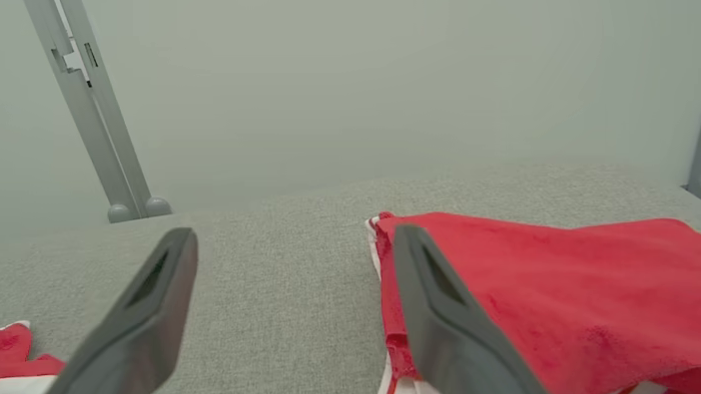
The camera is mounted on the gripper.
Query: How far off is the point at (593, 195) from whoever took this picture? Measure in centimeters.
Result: 42.8 centimeters
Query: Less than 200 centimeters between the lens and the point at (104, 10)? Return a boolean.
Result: True
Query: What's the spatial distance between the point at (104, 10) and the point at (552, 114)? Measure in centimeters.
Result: 70.3 centimeters
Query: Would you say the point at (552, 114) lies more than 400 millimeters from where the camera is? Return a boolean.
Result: True
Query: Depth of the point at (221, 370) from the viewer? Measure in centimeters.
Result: 28.0 centimeters
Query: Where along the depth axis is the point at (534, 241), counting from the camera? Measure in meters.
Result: 0.299 meters
